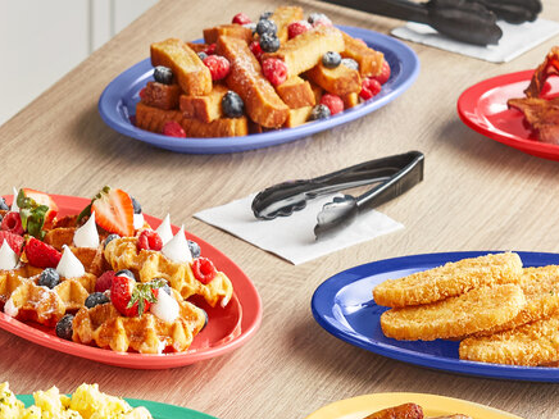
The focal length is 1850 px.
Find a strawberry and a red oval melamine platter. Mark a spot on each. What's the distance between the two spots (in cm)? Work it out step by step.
Strawberry: pixel (114, 210), depth ≈ 167.6 cm
Red oval melamine platter: pixel (201, 349), depth ≈ 158.4 cm
Offset across the image ≈ 15.2 cm
Depth offset = 167.6 - 158.4 = 9.2 cm
Total distance = sqrt(offset across the image^2 + depth offset^2) = sqrt(15.2^2 + 9.2^2) = 17.8 cm
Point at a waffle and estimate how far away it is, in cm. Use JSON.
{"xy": [137, 328], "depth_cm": 155.3}
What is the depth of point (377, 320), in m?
1.65
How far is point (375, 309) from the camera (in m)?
1.66
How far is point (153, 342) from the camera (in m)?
1.54
